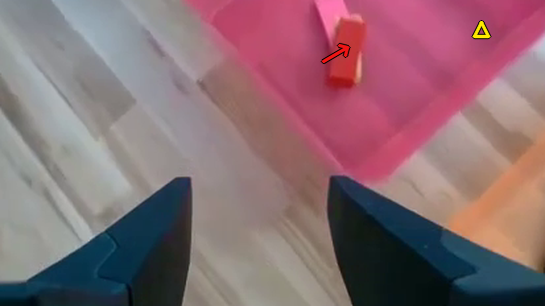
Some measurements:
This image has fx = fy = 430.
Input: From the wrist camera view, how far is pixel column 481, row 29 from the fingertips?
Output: Looks like 30.7 cm.
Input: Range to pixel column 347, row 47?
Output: Roughly 31.2 cm from the viewpoint.
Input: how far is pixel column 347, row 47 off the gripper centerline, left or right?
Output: For pixel column 347, row 47: 7.8 cm to the right.
